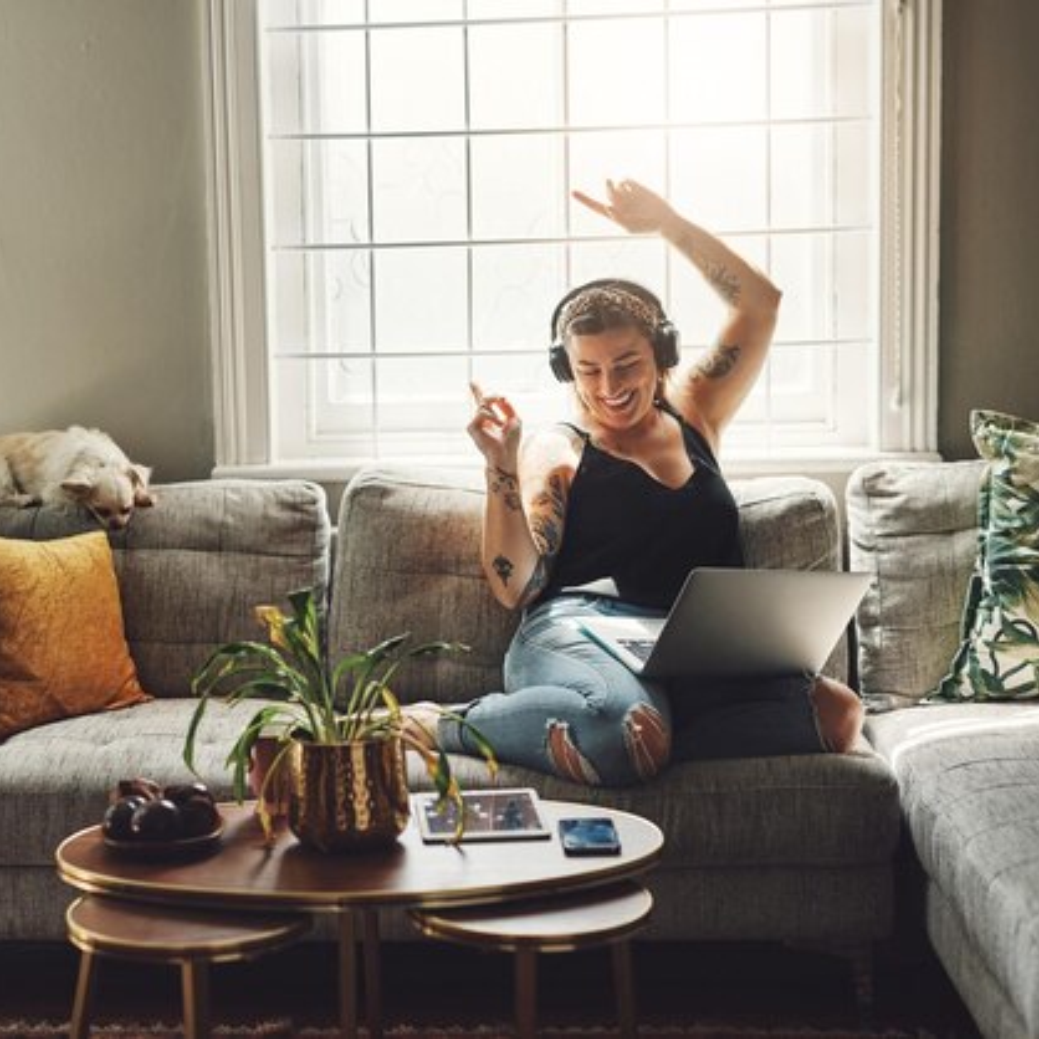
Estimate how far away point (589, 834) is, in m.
2.25
